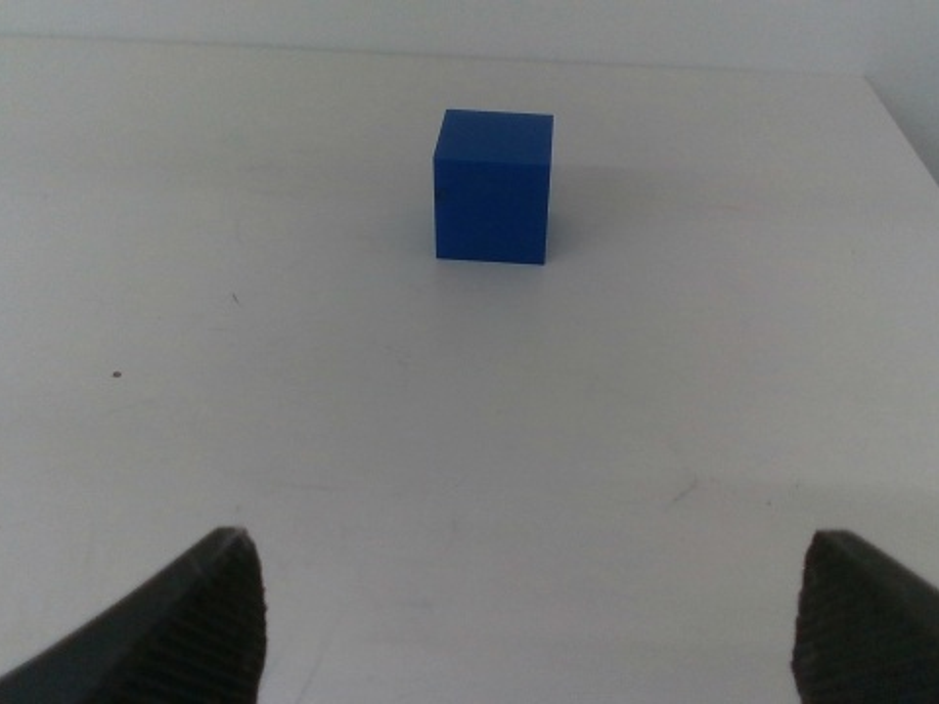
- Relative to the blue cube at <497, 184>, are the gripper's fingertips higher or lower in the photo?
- Lower
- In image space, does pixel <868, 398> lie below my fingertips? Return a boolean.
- False
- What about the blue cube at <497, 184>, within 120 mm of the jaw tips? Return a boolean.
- False
